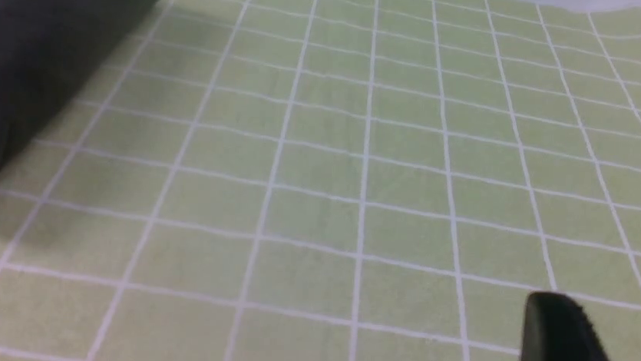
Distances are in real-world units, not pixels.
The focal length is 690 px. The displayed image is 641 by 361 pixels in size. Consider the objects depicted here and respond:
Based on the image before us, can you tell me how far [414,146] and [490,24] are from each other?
0.191 m

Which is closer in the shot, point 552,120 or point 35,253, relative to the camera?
point 35,253

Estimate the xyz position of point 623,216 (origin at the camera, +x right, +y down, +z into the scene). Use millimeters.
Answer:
(171, 20, 382)

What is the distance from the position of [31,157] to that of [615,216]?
30.8 centimetres

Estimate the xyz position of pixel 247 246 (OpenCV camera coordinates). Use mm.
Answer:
(-33, 30, 325)

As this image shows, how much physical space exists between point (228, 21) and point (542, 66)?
23.0 cm

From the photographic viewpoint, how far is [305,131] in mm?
398

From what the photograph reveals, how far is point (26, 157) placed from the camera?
1.157ft

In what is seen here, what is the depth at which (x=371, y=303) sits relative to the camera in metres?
0.308

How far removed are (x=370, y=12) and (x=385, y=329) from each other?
0.300m

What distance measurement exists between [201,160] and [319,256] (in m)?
0.088

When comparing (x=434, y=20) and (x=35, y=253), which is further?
(x=434, y=20)

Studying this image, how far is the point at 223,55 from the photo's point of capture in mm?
452

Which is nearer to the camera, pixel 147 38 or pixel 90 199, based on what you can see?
pixel 90 199

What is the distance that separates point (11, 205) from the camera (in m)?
0.328

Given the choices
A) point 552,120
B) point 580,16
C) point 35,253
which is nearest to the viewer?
point 35,253

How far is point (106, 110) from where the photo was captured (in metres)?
0.391

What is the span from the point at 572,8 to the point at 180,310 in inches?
17.77

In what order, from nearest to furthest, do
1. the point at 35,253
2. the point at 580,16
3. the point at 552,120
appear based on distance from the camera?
the point at 35,253 → the point at 552,120 → the point at 580,16

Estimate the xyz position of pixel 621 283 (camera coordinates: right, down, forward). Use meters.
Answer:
(0.151, 0.052, 0.341)

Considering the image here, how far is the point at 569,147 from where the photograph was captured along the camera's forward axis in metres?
0.425

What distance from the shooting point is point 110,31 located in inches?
16.58

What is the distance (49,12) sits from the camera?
1.305ft
